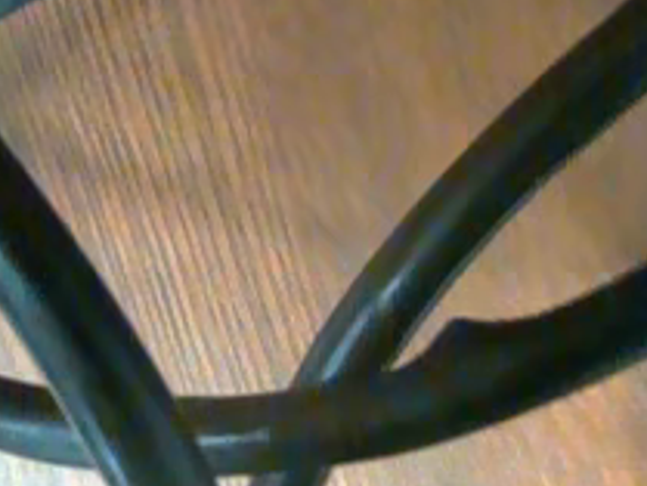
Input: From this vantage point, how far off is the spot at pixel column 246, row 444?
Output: I'd estimate 8.6cm.
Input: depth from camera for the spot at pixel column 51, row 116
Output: 15.0cm.
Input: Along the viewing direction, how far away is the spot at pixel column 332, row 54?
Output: The camera is 14.7cm from the spot at pixel column 332, row 54.
